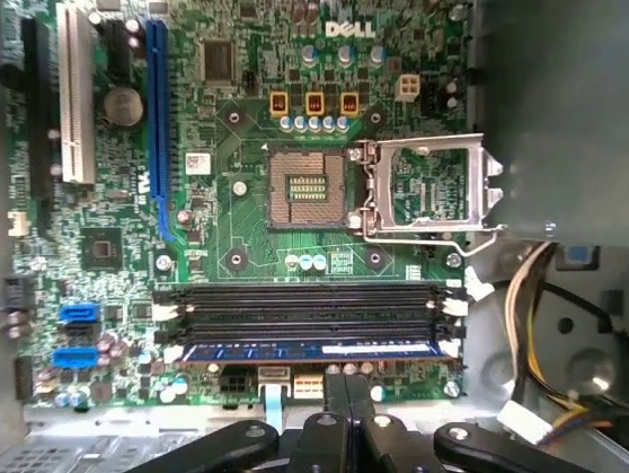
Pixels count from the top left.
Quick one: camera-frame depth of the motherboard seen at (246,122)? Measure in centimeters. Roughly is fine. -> 24 centimeters
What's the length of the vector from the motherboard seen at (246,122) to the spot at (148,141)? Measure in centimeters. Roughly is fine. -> 5 centimeters
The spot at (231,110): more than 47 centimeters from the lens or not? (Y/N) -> N
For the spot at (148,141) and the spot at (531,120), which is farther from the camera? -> the spot at (148,141)
